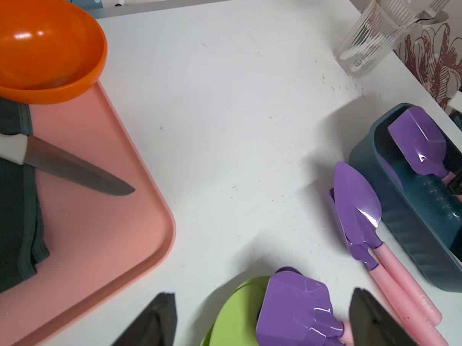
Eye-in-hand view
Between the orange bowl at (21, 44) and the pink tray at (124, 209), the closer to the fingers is the pink tray.
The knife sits 25.8 cm from the gripper's fingertips.
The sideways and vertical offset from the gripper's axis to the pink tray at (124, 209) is 13.5 cm left and 6.7 cm down.
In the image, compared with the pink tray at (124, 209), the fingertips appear lower.
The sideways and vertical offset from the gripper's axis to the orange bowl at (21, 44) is 23.6 cm left and 6.7 cm up.
